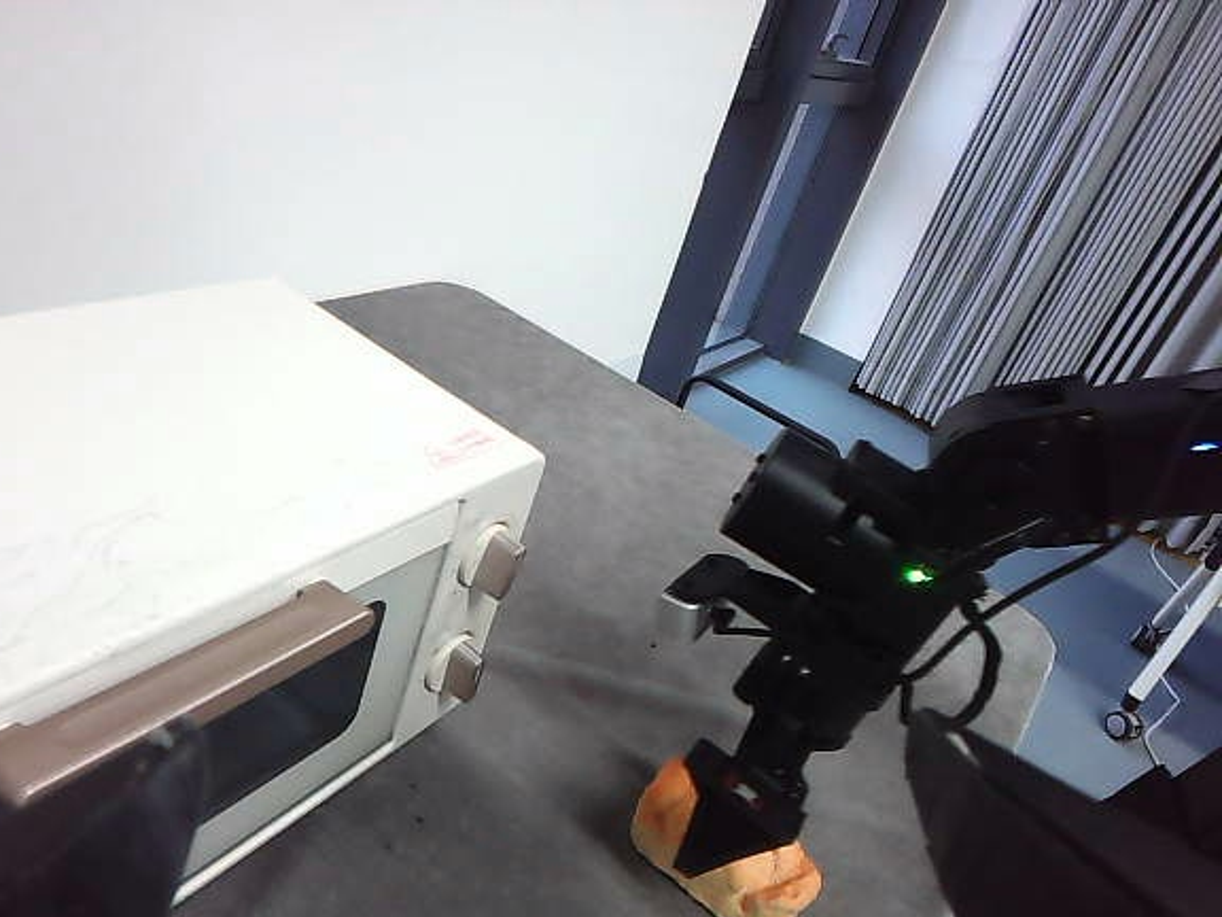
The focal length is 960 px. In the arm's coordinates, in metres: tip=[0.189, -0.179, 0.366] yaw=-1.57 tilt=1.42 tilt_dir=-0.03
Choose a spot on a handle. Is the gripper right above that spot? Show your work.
Handle: pixel (22, 763)
Where the gripper would land: below the image
Gap right in the image ≈ -0.124 m
Gap up in the image ≈ 0.109 m
Image right, in the arm's axes = (cos(yaw), sin(yaw)) = (cos(-1.57), sin(-1.57)) = (0.001, -1.000)
Image up, in the arm's axes = (-sin(yaw), cos(yaw)) = (1.000, 0.001)
Move = gap right × image right + gap up × image up = -0.124 × (0.001, -1.000) + 0.109 × (1.000, 0.001) = (0.109, 0.124) m
Target = tip + move = (0.189, -0.179) + (0.109, 0.124) = (0.298, -0.055) m
Length of the move = √(0.109² + 0.124²) = 0.165 m
Lined up (within 0.02 m)? 0.165 ≥ 0.02, so no
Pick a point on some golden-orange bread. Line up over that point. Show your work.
Golden-orange bread: pixel (758, 892)
Where the gripper would land: below the image
Gap right in the image ≈ 0.176 m
Gap up in the image ≈ 0.253 m
Image right, in the arm's axes = (cos(yaw), sin(yaw)) = (cos(-1.57), sin(-1.57)) = (0.001, -1.000)
Image up, in the arm's axes = (-sin(yaw), cos(yaw)) = (1.000, 0.001)
Move = gap right × image right + gap up × image up = 0.176 × (0.001, -1.000) + 0.253 × (1.000, 0.001) = (0.253, -0.176) m
Target = tip + move = (0.189, -0.179) + (0.253, -0.176) = (0.442, -0.355) m
Length of the move = √(0.253² + (-0.176)²) = 0.308 m
Lined up before moving (within 0.02 m)? 0.308 ≥ 0.02, so no
